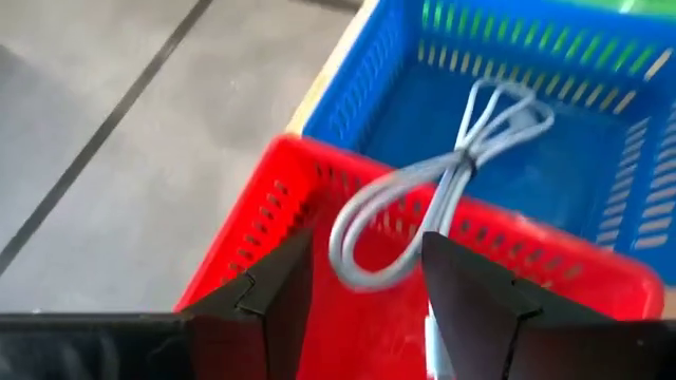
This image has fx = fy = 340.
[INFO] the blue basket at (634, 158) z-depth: 16.2 centimetres
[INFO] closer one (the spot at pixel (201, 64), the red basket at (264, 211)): The red basket at (264, 211)
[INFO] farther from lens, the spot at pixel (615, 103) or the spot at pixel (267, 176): The spot at pixel (615, 103)
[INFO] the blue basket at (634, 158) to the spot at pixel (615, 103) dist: 3.7 centimetres
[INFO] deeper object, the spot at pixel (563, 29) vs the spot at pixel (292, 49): The spot at pixel (292, 49)
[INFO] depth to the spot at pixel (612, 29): 15.8 centimetres
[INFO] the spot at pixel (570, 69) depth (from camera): 18.1 centimetres
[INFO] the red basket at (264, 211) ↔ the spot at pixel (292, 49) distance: 145.8 centimetres
